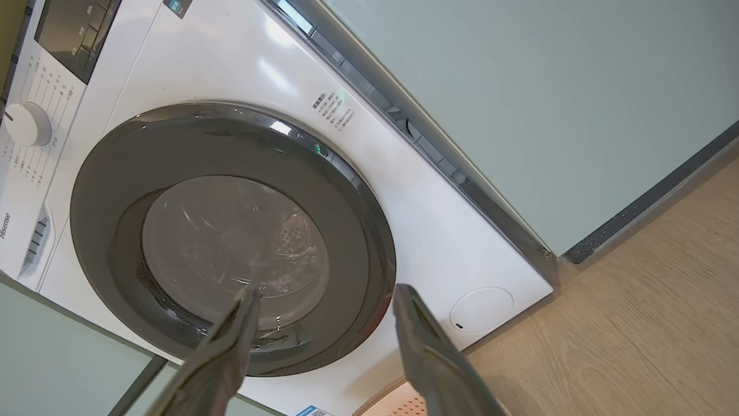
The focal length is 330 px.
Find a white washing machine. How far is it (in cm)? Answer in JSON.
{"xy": [203, 172], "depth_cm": 43.4}
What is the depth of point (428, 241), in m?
0.516
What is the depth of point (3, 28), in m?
0.363
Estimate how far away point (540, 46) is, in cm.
38.1
